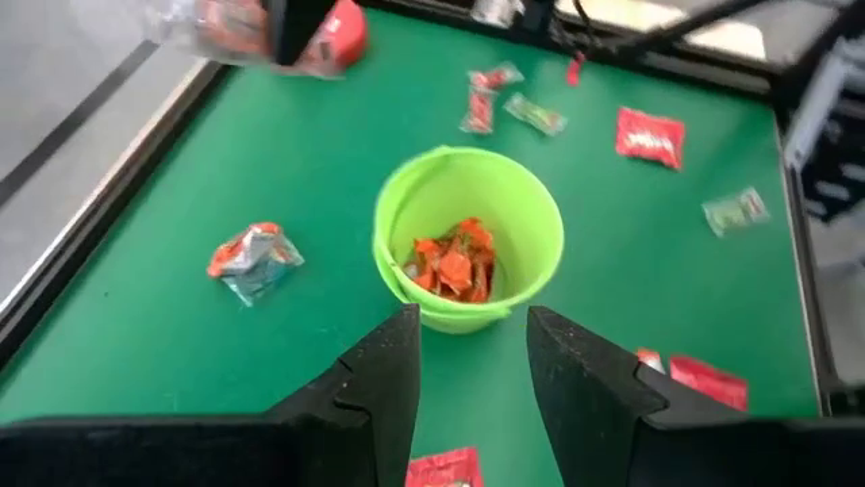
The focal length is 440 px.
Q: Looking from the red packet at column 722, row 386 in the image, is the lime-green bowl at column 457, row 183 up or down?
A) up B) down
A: A
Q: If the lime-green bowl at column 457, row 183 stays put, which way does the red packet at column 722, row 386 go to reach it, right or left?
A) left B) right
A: A
